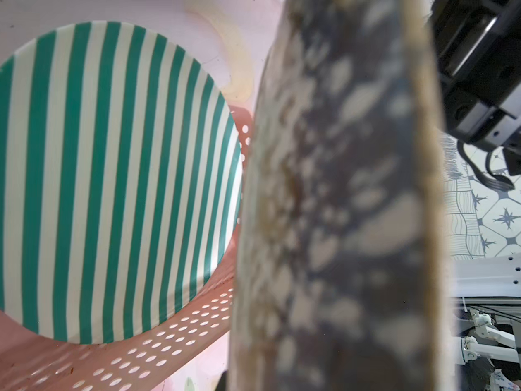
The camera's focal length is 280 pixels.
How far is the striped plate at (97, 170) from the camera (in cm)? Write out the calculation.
Real size ≈ 22.5 cm
Edge pixels: (80, 342), (111, 22)
Apparent size = √((111 - 80)² + (342 - 22)²) = 321 px
Depth = focal length × real size / apparent size = 280 × 22.5 / 321 = 19.6 cm
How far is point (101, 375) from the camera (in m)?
0.22
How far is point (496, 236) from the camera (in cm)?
68.9
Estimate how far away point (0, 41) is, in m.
0.23
